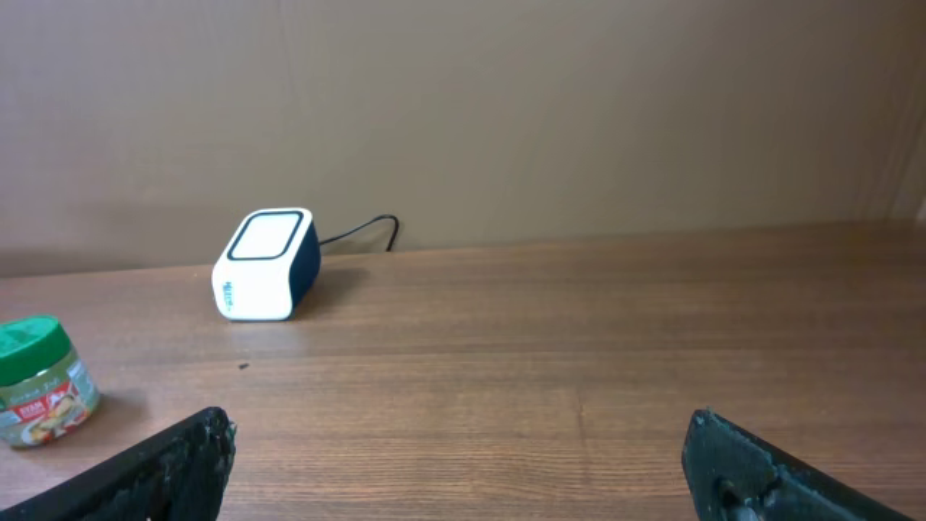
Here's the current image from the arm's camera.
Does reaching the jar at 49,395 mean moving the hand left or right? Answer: The jar at 49,395? left.
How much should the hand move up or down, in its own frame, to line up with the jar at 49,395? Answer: Go 17.2 cm down.
